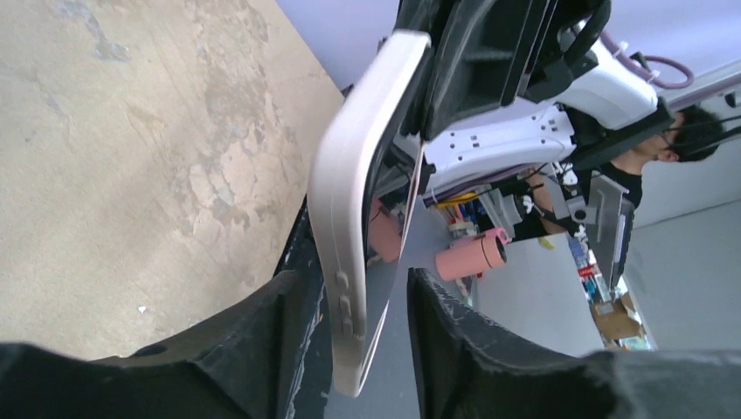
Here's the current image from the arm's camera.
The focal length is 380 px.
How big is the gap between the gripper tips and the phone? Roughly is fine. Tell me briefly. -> Right now, the phone is 2 inches from the gripper tips.
